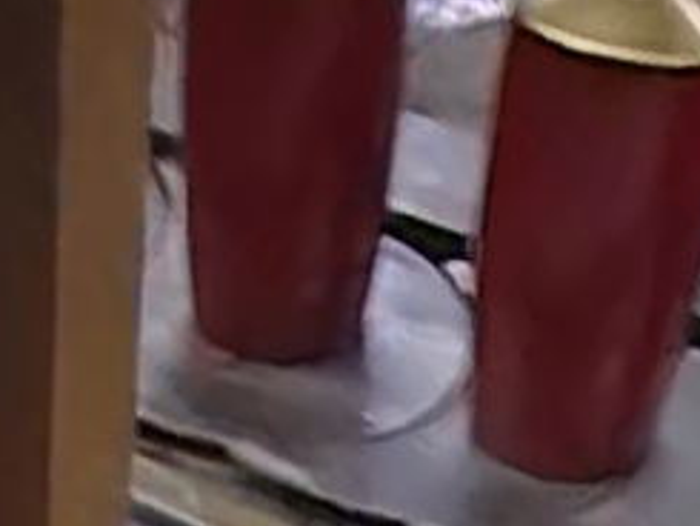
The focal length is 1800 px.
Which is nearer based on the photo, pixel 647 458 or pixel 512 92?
pixel 512 92

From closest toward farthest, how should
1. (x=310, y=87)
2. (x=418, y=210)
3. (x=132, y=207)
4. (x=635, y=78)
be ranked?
(x=132, y=207)
(x=635, y=78)
(x=310, y=87)
(x=418, y=210)

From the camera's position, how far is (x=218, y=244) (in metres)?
0.701

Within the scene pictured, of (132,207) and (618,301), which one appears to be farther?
(618,301)

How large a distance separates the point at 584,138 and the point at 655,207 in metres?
0.036

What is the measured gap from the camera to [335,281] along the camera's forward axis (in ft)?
2.384

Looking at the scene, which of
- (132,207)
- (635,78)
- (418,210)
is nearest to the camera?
(132,207)

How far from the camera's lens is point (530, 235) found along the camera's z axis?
638 millimetres

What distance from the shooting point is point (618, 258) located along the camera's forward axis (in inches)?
25.01

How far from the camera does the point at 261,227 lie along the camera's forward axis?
68.9 cm

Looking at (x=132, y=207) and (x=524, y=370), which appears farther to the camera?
(x=524, y=370)

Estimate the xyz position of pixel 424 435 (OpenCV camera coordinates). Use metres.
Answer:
(0.029, 0.066, 0.692)

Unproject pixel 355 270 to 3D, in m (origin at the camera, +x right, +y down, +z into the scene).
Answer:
(0.002, 0.003, 0.735)

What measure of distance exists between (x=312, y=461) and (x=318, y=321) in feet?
0.251

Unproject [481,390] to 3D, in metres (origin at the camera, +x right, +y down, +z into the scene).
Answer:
(0.049, 0.047, 0.671)

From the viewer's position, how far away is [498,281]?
65.4cm

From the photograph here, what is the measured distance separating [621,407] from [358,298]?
0.133 meters

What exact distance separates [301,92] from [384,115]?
0.047 metres

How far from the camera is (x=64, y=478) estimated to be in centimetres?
23.8

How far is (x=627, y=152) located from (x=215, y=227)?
0.170 meters

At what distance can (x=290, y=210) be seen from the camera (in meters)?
0.690

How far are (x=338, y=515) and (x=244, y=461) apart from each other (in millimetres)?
41

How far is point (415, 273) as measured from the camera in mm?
765
